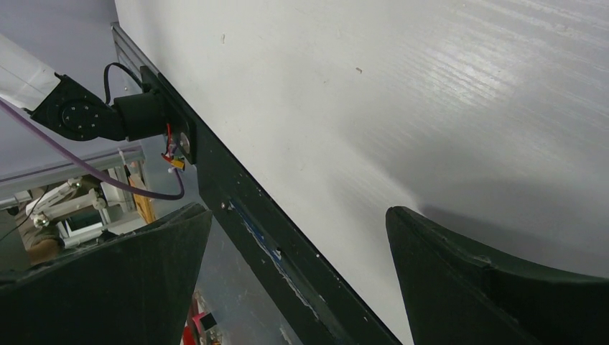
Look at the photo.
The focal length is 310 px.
> From this vantage point, how far off is the spot at pixel (286, 304)?
Approx. 32.3cm
> Find the depth of the spot at pixel (25, 226).
Approx. 121.8cm
> Check whether the distance from the camera to the spot at pixel (203, 134) is below 24cm. Answer yes or no.
No
> how far away is the spot at pixel (56, 238) from the camera in this shot
Approx. 124.3cm
> Which one is deeper in the image, the spot at pixel (196, 85) or the spot at pixel (437, 49)?
The spot at pixel (196, 85)
> Is distance camera to the spot at pixel (340, 40) smaller than 9cm? Answer yes or no.
No
> What's the spatial distance between the spot at pixel (437, 49) and the spot at pixel (196, 85)?
Approx. 28.7cm
